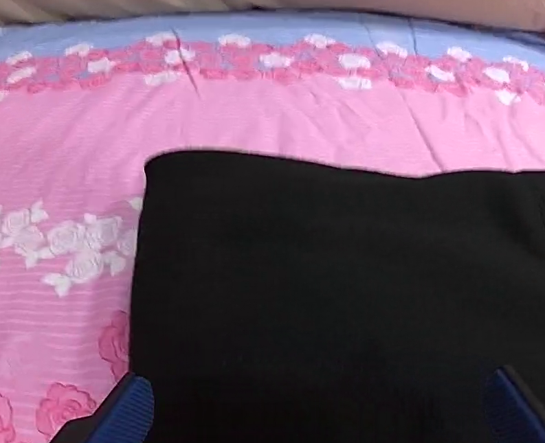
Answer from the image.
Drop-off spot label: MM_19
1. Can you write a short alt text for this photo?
A dark piece of fabric lies flat on a pink, flowery sheet, with two blue gripper tips at the lower edge.
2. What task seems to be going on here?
Folding or handling cloth
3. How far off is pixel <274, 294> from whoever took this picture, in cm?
18.3cm.
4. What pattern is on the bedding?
It has a floral pattern of roses, with some thin stripes.
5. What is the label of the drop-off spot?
The drop-off spot is labelled MM_19.
